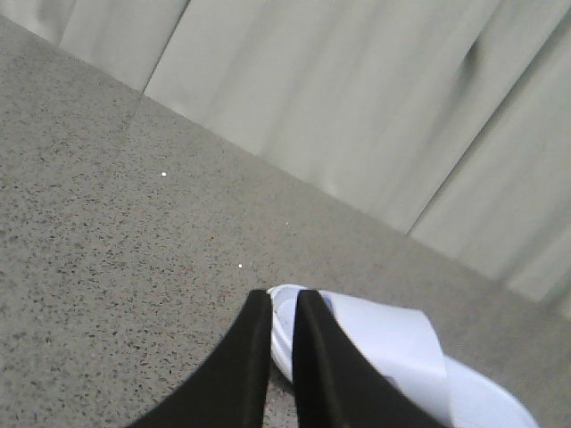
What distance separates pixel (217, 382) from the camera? Approx. 7.2 centimetres.
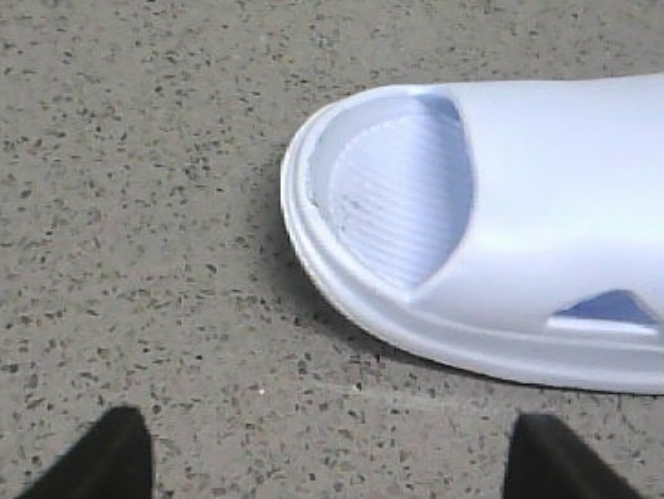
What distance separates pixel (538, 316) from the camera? Approx. 23.5 centimetres.
